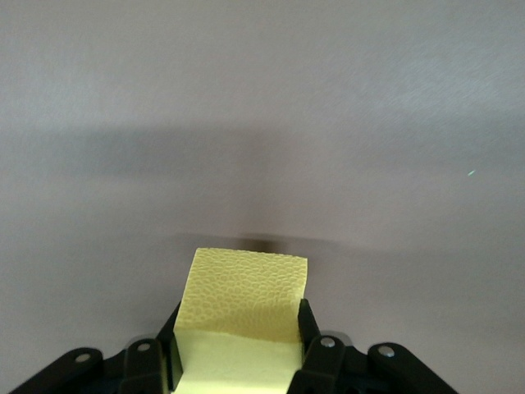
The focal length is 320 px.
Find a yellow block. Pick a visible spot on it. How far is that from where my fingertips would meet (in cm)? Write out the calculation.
Where the fingertips would meet: at (243, 313), depth ≈ 16.4 cm
Yellow block: at (235, 324), depth ≈ 12.6 cm
Forward = object depth - fingertip depth = 12.6 - 16.4 = -3.8 cm
Right of the fingertips ≈ -0.1 cm
Down from the fingertips ≈ -1.0 cm
Straight-line distance = sqrt(forward^2 + right^2 + down^2) = sqrt((-3.8)^2 + (-0.1)^2 + (-1.0)^2) = 3.9 cm
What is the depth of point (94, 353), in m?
0.108
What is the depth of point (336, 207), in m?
0.201
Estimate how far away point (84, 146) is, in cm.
20.5
